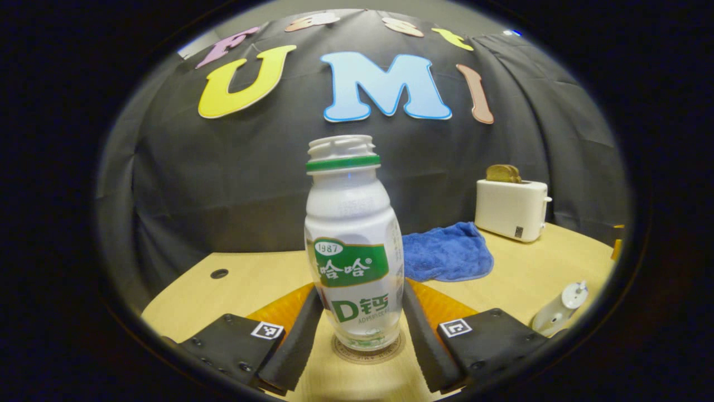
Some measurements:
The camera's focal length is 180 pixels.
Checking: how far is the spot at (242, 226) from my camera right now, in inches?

19 in

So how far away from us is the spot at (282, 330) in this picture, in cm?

6 cm

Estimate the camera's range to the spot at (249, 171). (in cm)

44 cm

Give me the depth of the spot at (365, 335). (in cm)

10 cm

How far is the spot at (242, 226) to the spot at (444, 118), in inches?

30 in

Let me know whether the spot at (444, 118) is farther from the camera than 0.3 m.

Yep

